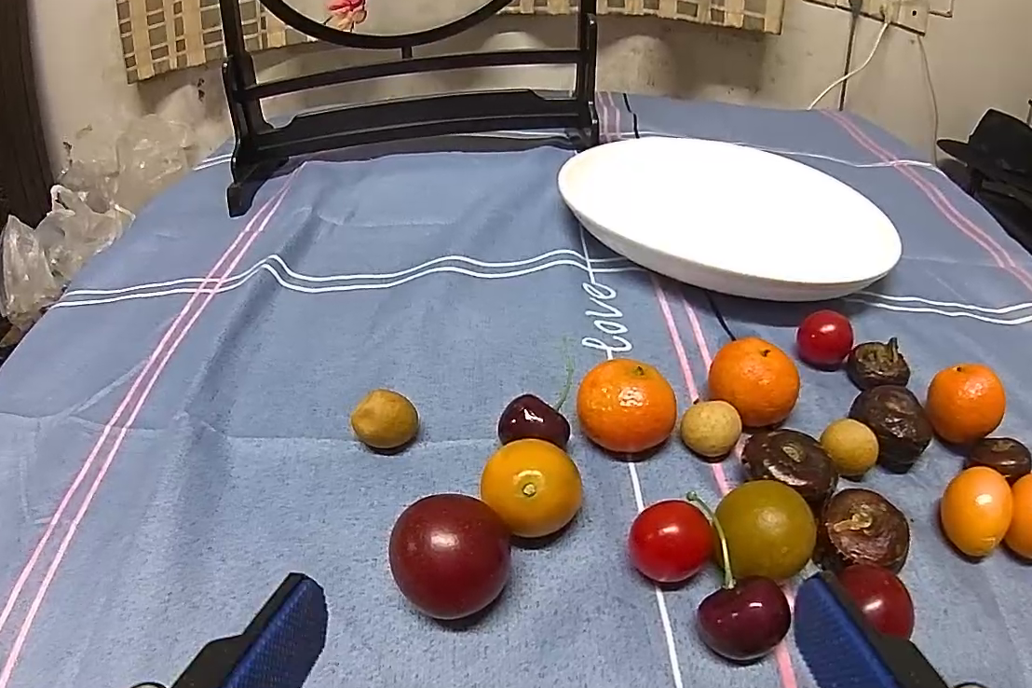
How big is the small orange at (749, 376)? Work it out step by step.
Physical size ≈ 4.3 cm
Edge pixels: (719, 351), (791, 411)
Apparent size = √((791 - 719)² + (411 - 351)²) = 94 px
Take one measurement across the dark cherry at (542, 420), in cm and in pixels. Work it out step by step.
Physical size ≈ 2.7 cm
Edge pixels: (501, 416), (568, 423)
Apparent size = √((568 - 501)² + (423 - 416)²) = 67 px
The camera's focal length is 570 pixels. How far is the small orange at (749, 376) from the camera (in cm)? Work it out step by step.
Distance = focal length × physical size / apparent size = 570 × 4.3 / 94 = 26.1 cm
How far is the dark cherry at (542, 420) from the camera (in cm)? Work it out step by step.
Distance = focal length × physical size / apparent size = 570 × 2.7 / 67 = 23.0 cm
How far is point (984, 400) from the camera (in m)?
0.23
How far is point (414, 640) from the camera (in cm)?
18.1
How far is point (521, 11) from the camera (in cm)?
91.8
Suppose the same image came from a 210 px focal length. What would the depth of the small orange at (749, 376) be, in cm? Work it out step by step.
Distance = focal length × physical size / apparent size = 210 × 4.3 / 94 = 9.6 cm
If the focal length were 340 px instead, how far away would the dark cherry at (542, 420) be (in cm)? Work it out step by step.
Distance = focal length × physical size / apparent size = 340 × 2.7 / 67 = 13.7 cm
